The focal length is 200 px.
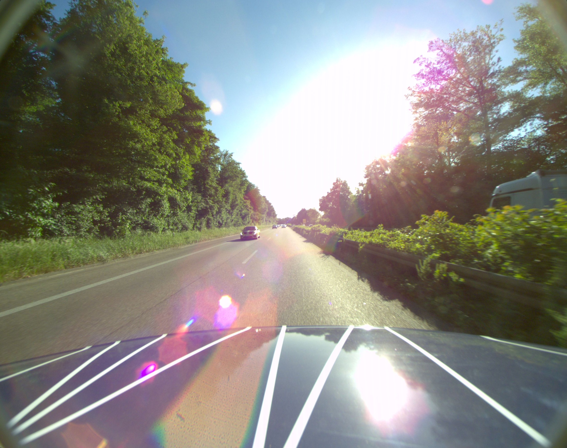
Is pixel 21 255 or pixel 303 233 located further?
pixel 303 233

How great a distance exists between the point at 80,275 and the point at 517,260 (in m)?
11.9

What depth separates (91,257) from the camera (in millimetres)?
8733

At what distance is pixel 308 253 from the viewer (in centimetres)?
1116

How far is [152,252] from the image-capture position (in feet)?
41.6

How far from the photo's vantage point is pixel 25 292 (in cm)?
559

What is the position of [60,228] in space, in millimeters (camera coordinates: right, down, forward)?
(-12119, 136, 10787)

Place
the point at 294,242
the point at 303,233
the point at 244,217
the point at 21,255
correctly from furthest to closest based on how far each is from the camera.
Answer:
the point at 244,217 > the point at 303,233 > the point at 294,242 > the point at 21,255

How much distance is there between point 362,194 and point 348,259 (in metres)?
39.7

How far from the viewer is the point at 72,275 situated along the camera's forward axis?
25.6ft

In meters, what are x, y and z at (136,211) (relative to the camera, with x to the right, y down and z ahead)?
(-12.19, -1.19, 16.37)

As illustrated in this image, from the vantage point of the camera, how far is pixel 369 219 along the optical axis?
144ft

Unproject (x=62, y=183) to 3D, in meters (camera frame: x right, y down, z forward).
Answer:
(-12.27, -2.33, 10.97)

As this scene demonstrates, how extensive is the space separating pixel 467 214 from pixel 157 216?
30.5 metres

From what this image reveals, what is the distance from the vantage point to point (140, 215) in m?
16.6

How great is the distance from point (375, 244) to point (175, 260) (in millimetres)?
9495

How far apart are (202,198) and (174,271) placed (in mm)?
23297

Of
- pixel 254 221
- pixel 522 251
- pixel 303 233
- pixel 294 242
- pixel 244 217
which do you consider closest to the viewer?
pixel 522 251

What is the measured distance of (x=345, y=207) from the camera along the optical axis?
61.4 meters

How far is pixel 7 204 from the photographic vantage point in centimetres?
846

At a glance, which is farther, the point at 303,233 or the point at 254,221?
the point at 254,221

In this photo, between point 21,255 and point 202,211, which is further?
point 202,211

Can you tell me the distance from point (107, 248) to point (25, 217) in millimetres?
3197
